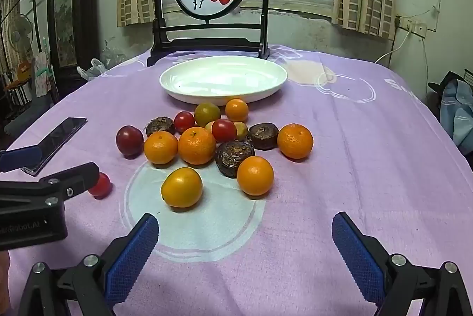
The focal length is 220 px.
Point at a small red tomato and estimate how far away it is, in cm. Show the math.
Location: (224, 130)
Edges: (212, 132), (235, 127)
Apparent size = √((235 - 212)² + (132 - 127)²) = 24 px
Actual size ≈ 2.9 cm
Depth = focal length × actual size / apparent size = 220 × 2.9 / 24 = 26.6 cm
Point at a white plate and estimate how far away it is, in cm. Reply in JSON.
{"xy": [216, 79], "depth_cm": 45.0}
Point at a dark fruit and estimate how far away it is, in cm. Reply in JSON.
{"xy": [232, 153], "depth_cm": 23.5}
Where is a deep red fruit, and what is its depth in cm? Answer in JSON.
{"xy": [128, 137], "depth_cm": 24.5}
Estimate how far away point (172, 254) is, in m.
0.162
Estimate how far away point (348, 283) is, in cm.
14.0
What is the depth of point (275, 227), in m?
0.188
